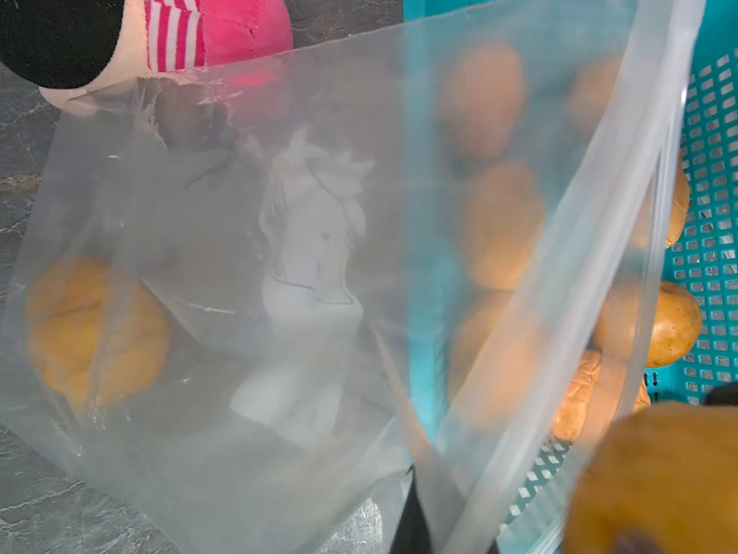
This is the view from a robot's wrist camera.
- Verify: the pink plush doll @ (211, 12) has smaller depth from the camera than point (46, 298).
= yes
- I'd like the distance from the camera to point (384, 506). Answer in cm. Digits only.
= 30.1
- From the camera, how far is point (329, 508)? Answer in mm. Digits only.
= 302
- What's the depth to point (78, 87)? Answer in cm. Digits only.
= 31.1
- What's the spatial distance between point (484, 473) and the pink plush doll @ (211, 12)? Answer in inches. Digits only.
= 12.1
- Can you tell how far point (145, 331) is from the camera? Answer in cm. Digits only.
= 31.6
